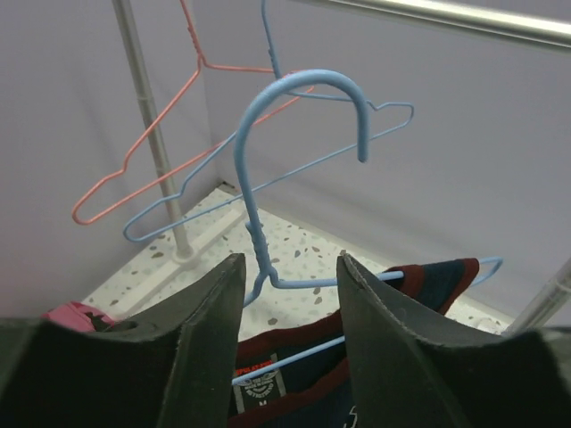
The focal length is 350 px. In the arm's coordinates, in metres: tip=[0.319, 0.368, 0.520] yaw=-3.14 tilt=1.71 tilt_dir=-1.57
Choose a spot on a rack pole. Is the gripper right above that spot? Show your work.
Rack pole: at (136, 55)
Going straight down, the gripper lands at: (290, 415)
Offset right in the image ≈ -0.205 m
Offset up in the image ≈ 0.381 m
Image right, in the arm's axes = (cos(yaw), sin(yaw)) = (cos(-3.14), sin(-3.14)) = (-1.000, -0.002)
Image up, in the arm's axes = (-sin(yaw), cos(yaw)) = (0.002, -1.000)
Move = offset right × image right + offset up × image up = -0.205 × (-1.000, -0.002) + 0.381 × (0.002, -1.000) = (0.206, -0.381) m
Goal = tip + move = (0.319, 0.368) + (0.206, -0.381) = (0.525, -0.013) m
Distance to move = √(0.206² + (-0.381)²) = 0.433 m
Lined up (within 0.02 m)? 0.433 ≥ 0.02, so no
